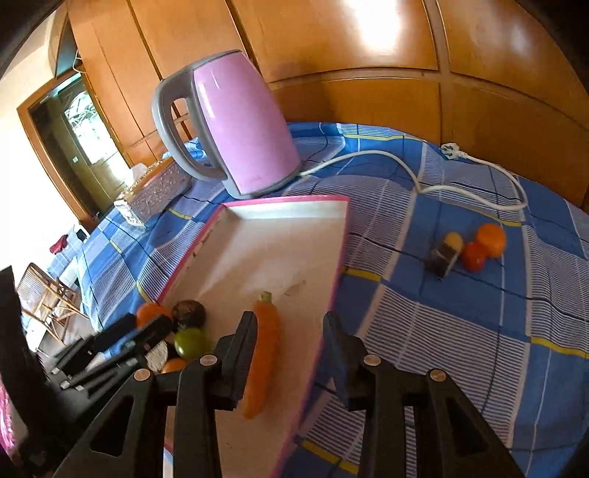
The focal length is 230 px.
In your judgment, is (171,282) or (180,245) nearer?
(171,282)

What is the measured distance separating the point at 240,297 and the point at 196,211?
0.811 ft

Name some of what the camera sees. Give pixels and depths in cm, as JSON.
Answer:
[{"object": "dark block", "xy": [442, 261], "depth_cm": 17.4}, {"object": "carrot", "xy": [265, 331], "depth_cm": 17.3}]

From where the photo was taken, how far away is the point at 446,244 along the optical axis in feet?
0.584

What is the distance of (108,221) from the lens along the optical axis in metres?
0.640

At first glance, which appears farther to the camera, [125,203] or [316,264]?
[125,203]

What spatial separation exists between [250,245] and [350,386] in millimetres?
233

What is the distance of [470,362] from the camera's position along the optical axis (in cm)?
12.8

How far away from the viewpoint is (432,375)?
0.062 meters

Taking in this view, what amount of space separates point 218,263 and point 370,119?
38.0cm

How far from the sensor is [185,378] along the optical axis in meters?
0.064

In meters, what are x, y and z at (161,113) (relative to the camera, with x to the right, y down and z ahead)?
(-0.165, -0.185, 0.214)

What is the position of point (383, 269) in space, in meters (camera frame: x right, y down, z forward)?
(0.093, 0.013, 0.211)

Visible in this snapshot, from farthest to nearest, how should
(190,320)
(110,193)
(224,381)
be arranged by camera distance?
(110,193) → (190,320) → (224,381)

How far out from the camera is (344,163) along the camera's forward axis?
0.349m

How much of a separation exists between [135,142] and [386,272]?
1.285 metres

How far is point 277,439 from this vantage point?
0.130m

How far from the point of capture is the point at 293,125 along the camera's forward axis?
436mm
